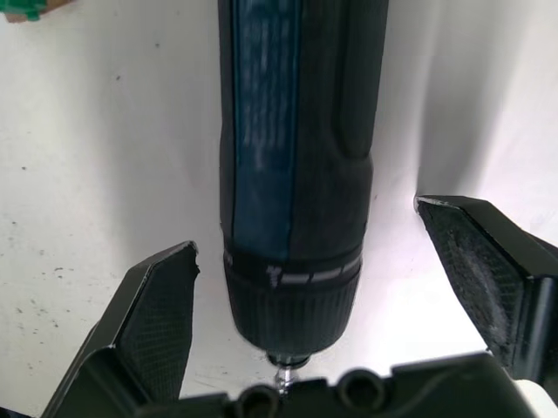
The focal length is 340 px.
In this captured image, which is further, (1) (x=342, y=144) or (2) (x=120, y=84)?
(2) (x=120, y=84)

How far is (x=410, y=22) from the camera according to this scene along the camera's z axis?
0.09m

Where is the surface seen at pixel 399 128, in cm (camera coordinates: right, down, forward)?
(3.4, -2.2, 9.7)

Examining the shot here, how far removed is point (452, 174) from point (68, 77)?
123mm

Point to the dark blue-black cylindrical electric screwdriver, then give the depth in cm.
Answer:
[296,148], 7.2 cm

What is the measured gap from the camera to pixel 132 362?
65 millimetres

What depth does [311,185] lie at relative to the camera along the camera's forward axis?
7.5 cm

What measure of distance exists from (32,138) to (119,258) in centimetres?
5.3

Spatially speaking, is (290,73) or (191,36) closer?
(290,73)

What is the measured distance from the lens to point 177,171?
114 mm

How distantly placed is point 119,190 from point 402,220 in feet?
0.32

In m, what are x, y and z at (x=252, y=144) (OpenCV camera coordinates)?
(-0.006, -0.013, 0.074)

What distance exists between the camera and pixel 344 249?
0.274 ft

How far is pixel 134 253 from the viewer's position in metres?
0.13

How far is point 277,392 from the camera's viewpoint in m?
0.06

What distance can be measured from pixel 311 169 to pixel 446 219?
1.48 inches

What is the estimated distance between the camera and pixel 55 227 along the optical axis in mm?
136
